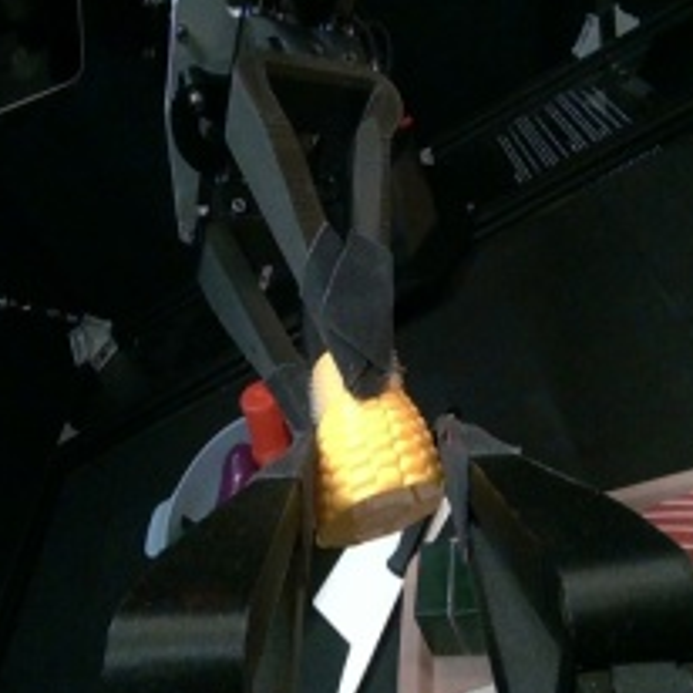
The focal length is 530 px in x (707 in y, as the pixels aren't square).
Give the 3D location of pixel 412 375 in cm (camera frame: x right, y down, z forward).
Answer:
(5.8, 1.9, 46.3)

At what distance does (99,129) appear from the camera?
0.627 metres

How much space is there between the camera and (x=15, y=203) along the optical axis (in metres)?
0.639

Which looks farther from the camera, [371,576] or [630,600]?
[371,576]

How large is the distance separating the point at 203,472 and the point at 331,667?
15.7 cm

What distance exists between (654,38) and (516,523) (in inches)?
29.97

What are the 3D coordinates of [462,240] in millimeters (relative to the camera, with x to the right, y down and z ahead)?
(119, -81, 536)

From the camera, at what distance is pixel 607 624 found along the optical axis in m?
0.069

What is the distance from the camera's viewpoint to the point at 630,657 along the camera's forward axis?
0.227 ft

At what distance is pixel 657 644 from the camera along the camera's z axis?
69 mm

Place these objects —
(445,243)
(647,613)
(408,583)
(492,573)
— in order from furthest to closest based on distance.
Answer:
(445,243) > (408,583) > (492,573) > (647,613)

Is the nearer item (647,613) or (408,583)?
(647,613)

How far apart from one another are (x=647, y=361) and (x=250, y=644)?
1.243ft

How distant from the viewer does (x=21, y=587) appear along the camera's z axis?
19.59 inches

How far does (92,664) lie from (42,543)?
16.7 centimetres

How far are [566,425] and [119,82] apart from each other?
1.820 ft

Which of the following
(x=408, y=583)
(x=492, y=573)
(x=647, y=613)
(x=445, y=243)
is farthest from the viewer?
(x=445, y=243)

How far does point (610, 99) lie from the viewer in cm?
61.0

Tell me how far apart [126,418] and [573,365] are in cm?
46.3

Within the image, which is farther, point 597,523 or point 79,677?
point 79,677

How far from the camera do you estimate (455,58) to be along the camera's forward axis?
2.235 feet

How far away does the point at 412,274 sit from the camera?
515 mm

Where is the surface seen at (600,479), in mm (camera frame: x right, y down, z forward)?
(165, 65, 333)
